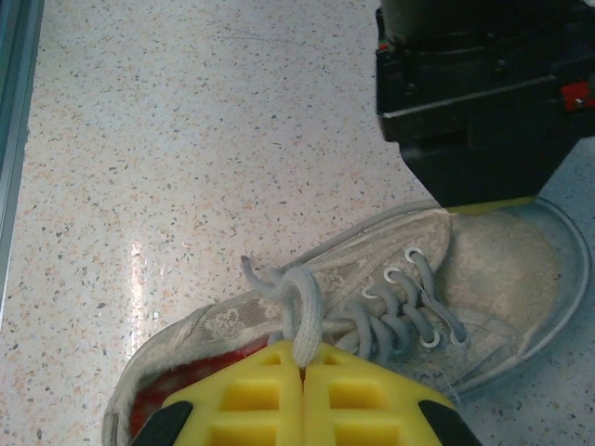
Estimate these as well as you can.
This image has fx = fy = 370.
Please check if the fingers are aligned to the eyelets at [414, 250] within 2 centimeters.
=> No
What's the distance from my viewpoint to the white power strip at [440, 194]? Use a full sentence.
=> I don't see the white power strip anywhere in the frame.
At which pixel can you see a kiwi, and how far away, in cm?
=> I don't see a kiwi.
